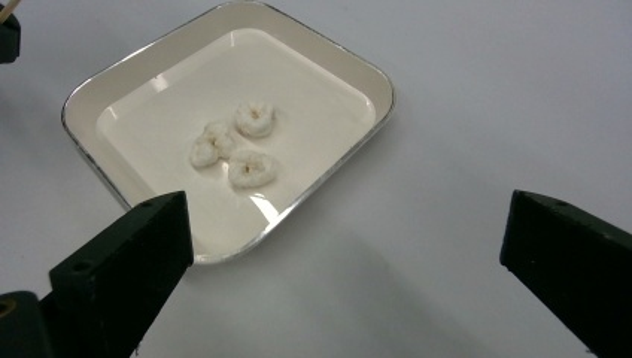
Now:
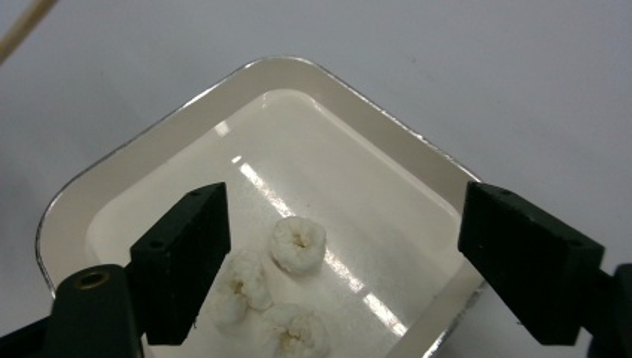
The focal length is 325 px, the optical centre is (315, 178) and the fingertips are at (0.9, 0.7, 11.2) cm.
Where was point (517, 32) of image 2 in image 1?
out of view
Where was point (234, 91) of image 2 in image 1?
[208, 27]
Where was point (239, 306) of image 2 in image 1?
[212, 151]
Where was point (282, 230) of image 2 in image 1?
[243, 107]
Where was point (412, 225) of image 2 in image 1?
[338, 108]
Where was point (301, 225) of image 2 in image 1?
[257, 104]
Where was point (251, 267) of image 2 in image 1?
[221, 127]
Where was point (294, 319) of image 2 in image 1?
[251, 156]
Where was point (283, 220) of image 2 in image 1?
[244, 101]
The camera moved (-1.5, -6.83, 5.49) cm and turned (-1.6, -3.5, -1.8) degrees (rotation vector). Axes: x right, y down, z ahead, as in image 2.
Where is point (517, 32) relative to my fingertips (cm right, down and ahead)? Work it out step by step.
Same point in image 1: out of view, so can't triangulate
Depth by eye ≈ 20.2 cm
Right of the camera ≈ 12.7 cm
Down from the camera ≈ -9.2 cm
From the fingertips = (right, down, depth) − fingertips = (12.7, -9.2, 20.2) − (0.9, 0.7, 11.2) = (11.8, -9.9, 9.0) cm
Would closing now pinch that exact spot? no
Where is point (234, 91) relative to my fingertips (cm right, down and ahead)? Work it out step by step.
Same point in image 1: (208, 27)
Lens distortion: small
Without the rotation = (208, 27) rotated by (1.6, 3.5, 1.8) degrees = (233, 16)
Parallax in y = 16 − 91 = -75 px
Pixels from centre = 16 − 178 = -162 px
Depth = (focal length × move down − pixels from centre × move ahead) / parallax = (325 × (-6.83) − (-162) × 5.49) / (-75) = (-2219.75 − (-889.38)) / (-75) = -1330.37 / (-75) = 17.7 cm
Right of the camera = (x − centre x) × depth / focal length = (234 − 315) × 17.7 / 325 = -4.4 cm
Down from the camera = (y − centre y) × depth / focal length = (91 − 178) × 17.7 / 325 = -4.7 cm
From the fingertips = (right, down, depth) − fingertips = (-4.4, -4.7, 17.7) − (0.9, 0.7, 11.2) = (-5.3, -5.4, 6.5) cm
Would closing now pinch that exact spot? no
